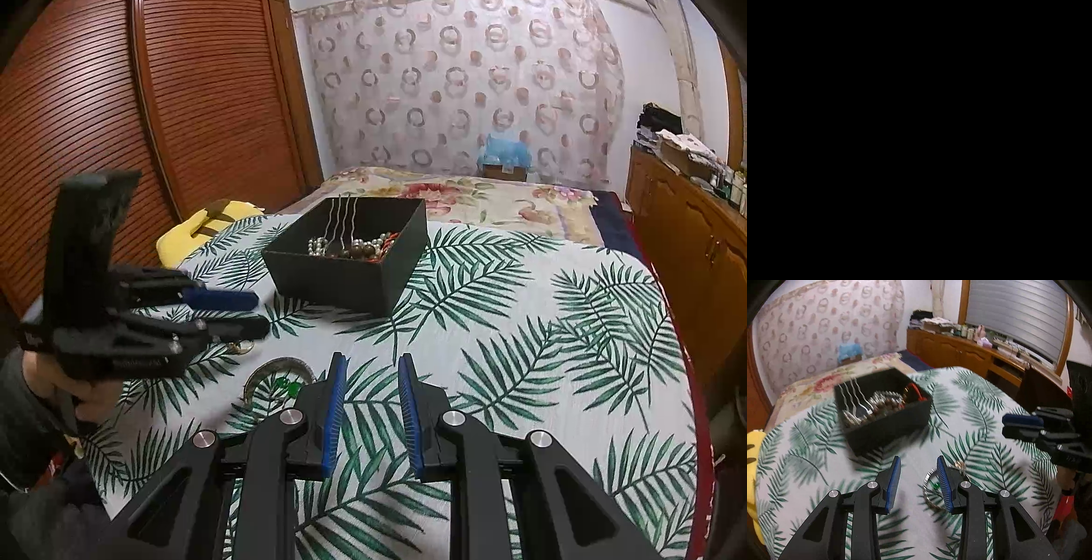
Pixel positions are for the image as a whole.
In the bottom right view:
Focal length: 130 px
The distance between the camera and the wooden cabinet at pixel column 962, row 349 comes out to 122.9 cm.
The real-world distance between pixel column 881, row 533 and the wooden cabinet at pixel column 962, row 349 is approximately 157.4 cm.
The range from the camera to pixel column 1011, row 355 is 105.8 cm.
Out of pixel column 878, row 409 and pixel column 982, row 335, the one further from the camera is pixel column 982, row 335.
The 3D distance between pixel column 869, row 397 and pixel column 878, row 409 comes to 6.0 cm.
